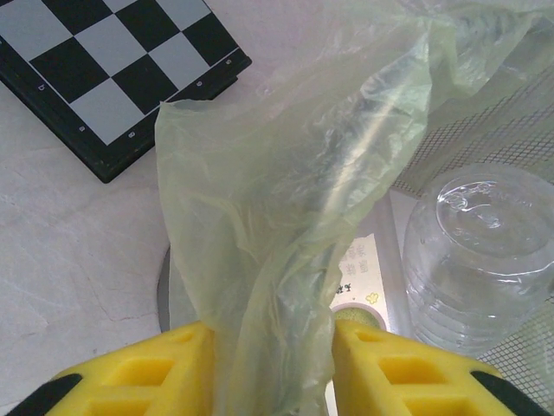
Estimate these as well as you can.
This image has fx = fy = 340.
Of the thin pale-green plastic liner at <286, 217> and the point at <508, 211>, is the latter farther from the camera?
yes
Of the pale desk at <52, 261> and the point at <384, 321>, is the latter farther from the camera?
no
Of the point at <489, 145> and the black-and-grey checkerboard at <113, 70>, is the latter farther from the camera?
yes
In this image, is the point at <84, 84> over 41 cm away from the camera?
no
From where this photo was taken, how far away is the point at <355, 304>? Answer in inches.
about 5.5 in
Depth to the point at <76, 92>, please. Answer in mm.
about 266 mm
